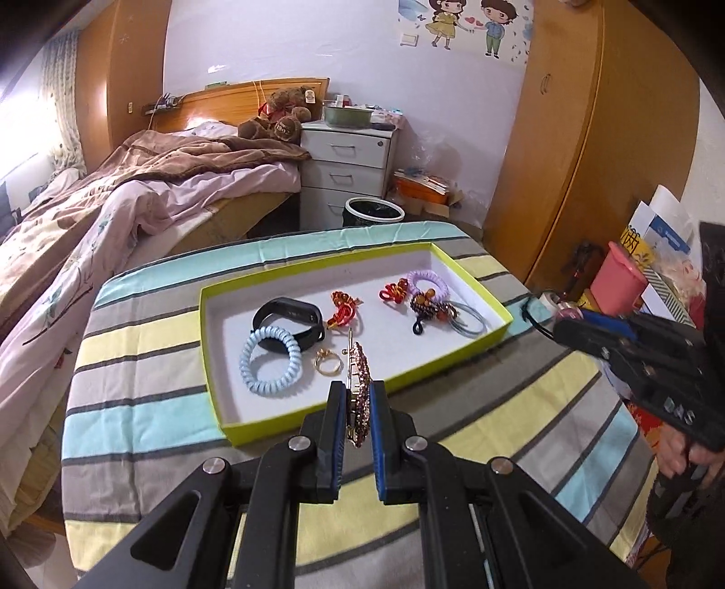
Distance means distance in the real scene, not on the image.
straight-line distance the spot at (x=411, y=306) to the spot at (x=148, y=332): 27.6 cm
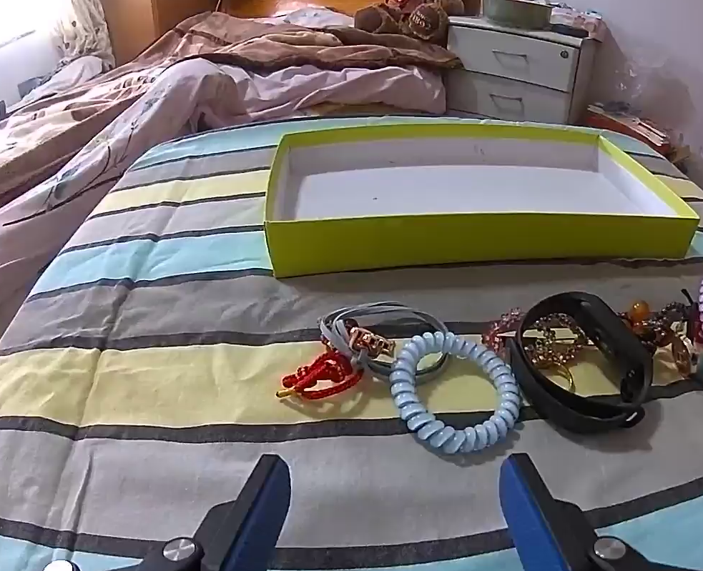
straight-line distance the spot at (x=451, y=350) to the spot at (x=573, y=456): 6.7 cm
